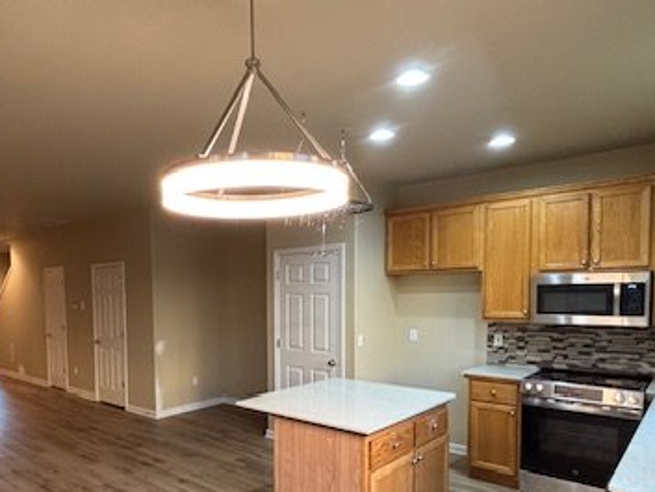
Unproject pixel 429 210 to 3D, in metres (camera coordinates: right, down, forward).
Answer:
(0.86, -0.27, 4.78)

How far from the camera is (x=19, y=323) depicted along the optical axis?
8.39 metres

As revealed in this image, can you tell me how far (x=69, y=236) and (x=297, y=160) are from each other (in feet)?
22.4

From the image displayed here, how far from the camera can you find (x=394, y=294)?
5246mm

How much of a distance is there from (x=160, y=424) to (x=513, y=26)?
5.16 m

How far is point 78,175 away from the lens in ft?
13.9

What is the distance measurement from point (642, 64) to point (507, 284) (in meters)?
1.94

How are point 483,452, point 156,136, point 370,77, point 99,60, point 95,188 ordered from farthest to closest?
point 95,188, point 483,452, point 156,136, point 370,77, point 99,60

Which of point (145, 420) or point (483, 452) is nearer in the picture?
point (483, 452)

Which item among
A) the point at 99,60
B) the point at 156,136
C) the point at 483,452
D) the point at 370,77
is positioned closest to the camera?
the point at 99,60

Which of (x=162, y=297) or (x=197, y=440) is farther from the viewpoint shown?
(x=162, y=297)

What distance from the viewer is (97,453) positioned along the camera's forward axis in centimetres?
440

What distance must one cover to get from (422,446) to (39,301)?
736 cm

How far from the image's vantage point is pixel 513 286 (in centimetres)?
432

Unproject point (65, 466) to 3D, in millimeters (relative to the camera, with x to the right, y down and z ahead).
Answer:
(-2368, 1992, 4006)

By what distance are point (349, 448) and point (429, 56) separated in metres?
1.88

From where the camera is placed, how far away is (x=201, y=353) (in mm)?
6563

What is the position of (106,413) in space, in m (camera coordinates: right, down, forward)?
(-2.89, 2.18, 5.97)

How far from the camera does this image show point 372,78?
270cm

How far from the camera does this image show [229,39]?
2192 mm

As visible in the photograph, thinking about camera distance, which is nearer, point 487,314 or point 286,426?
point 286,426

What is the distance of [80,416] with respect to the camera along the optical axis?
574 centimetres

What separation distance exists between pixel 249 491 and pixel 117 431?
7.58ft
